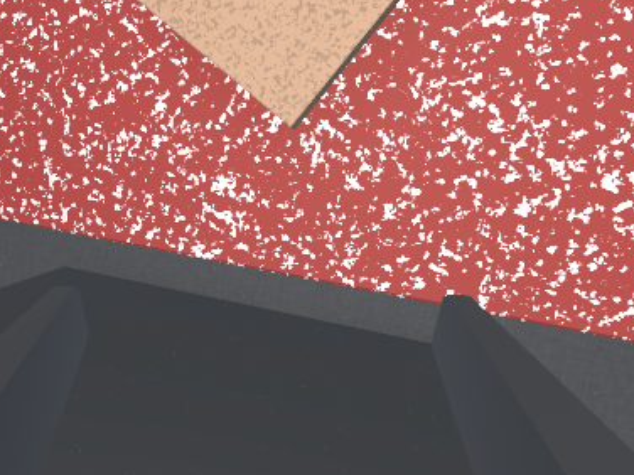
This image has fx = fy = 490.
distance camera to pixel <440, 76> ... 0.300 metres.
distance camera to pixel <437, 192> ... 0.310 metres.
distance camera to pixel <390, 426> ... 0.837 metres.
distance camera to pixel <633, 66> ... 0.293 metres.
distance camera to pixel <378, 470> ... 0.710 metres.
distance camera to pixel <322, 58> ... 0.282 metres.
